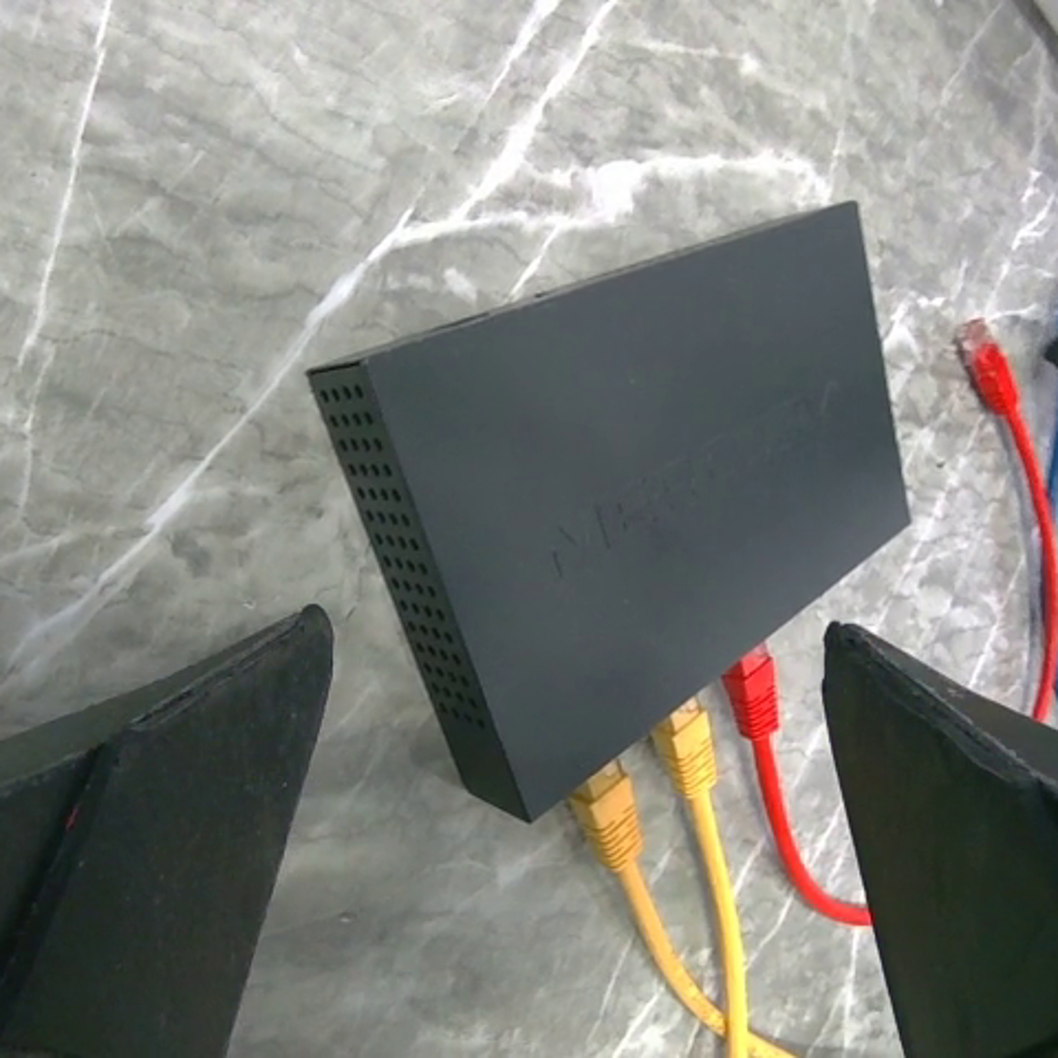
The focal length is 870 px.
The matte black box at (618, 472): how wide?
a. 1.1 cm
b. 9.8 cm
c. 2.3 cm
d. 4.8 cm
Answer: b.
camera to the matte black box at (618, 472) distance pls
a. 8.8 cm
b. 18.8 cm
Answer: b.
